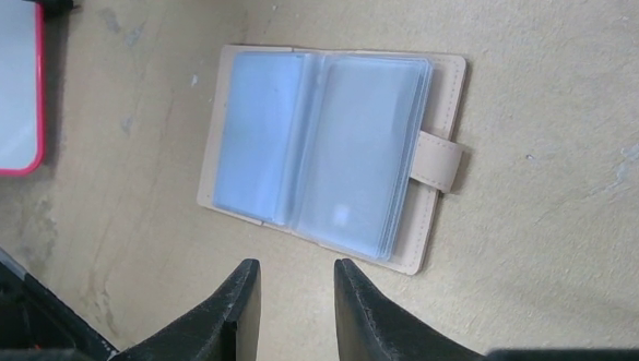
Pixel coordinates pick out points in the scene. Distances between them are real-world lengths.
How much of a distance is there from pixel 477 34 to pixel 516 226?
8.7 centimetres

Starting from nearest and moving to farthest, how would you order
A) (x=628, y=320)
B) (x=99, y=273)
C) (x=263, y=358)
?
(x=628, y=320), (x=263, y=358), (x=99, y=273)

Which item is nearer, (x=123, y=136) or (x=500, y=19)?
(x=500, y=19)

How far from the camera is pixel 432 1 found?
23.4 centimetres

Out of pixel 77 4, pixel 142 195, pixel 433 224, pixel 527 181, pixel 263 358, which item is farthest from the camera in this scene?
pixel 77 4

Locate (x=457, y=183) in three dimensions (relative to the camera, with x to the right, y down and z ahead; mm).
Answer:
(63, 2, 221)

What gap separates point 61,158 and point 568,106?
414 mm

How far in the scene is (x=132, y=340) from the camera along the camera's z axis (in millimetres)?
361

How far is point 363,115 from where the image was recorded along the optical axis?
9.18 inches

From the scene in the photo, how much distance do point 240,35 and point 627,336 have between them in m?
0.259

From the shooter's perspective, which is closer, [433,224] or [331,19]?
[433,224]

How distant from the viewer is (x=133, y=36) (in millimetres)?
374

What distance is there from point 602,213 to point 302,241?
14.8 centimetres

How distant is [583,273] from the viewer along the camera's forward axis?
0.189 metres

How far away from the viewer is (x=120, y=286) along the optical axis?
0.372m

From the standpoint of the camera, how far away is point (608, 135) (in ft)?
0.616

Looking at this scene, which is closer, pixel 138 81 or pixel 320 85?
pixel 320 85

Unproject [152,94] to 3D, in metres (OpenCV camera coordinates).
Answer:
(-0.126, -0.064, 0.356)

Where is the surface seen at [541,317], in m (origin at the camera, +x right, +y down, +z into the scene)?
(0.092, 0.058, 0.196)

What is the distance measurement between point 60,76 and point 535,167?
0.418 m

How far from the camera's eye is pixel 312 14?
274mm

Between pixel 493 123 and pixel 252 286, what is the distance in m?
0.143

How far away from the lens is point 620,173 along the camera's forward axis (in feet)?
0.606
